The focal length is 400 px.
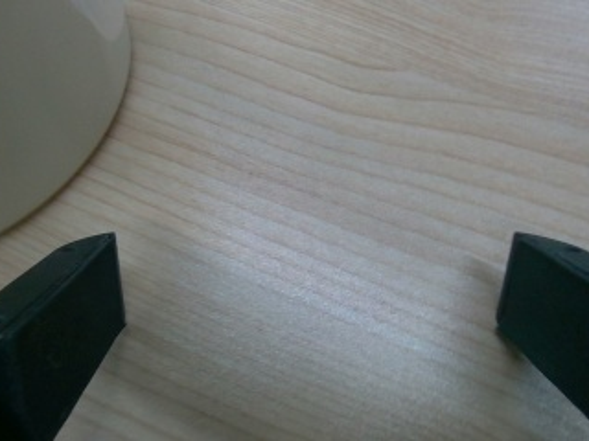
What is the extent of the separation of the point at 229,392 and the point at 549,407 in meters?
0.07

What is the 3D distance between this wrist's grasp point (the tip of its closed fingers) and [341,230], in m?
0.01

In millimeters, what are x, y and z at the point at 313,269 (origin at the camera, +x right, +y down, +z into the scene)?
(5, 13, 106)

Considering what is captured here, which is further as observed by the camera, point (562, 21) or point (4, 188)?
point (562, 21)

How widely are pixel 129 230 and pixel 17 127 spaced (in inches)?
1.45

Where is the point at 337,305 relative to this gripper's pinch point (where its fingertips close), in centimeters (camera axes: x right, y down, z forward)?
(0.8, 1.5, -1.0)

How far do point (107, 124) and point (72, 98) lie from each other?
1.6 centimetres

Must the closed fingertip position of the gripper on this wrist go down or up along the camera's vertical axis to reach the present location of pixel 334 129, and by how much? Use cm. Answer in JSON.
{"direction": "up", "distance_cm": 3.4}

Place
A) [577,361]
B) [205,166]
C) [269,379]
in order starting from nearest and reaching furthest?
[577,361]
[269,379]
[205,166]

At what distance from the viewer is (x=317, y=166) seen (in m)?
0.12

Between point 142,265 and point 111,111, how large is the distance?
4.9 cm

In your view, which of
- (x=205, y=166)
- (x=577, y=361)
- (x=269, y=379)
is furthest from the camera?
(x=205, y=166)

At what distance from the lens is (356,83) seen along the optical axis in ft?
0.41

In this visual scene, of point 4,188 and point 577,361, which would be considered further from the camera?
point 4,188

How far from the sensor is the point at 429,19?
0.14 metres

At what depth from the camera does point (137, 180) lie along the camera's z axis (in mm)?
115

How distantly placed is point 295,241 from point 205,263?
0.082 ft

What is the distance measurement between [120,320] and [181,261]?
2.1 centimetres

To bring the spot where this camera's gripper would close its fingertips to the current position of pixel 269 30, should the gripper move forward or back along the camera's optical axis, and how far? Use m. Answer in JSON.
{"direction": "forward", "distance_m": 0.022}

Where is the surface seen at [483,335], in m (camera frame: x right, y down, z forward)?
(0.046, 0.028, 0.100)

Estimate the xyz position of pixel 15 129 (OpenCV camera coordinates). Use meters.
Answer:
(-0.067, -0.022, 0.091)

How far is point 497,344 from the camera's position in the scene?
9.9 cm

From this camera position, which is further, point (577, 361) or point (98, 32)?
point (98, 32)

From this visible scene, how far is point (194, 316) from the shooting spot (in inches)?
4.01

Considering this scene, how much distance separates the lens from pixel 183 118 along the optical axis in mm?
122

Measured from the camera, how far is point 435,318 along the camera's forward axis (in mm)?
101

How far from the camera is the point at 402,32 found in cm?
13.3
